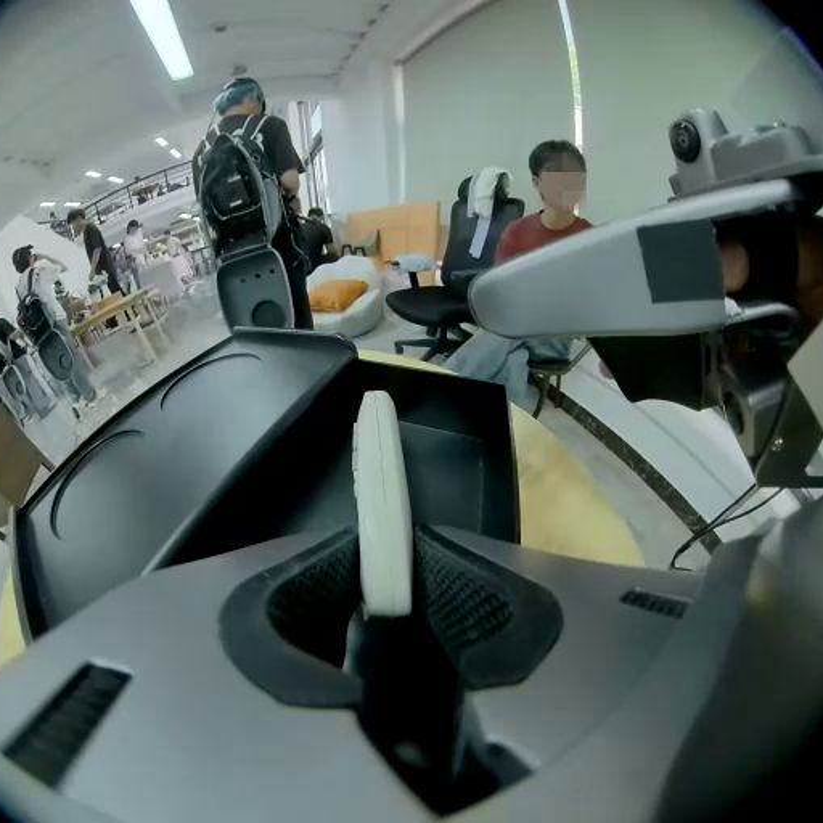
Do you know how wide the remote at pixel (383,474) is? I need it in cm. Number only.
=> 2.0
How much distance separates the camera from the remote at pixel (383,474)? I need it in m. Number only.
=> 0.096
